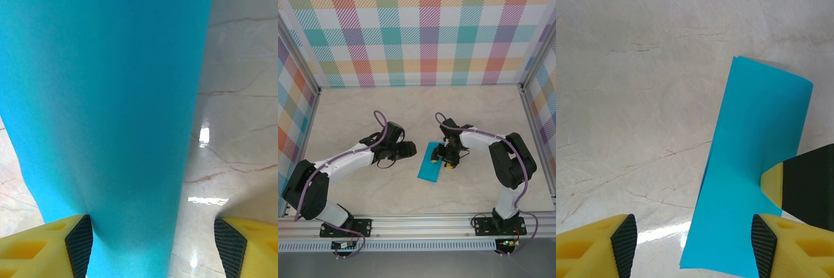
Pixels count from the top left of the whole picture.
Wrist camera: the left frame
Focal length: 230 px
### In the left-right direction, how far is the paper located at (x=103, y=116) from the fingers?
Left by 1.7 centimeters

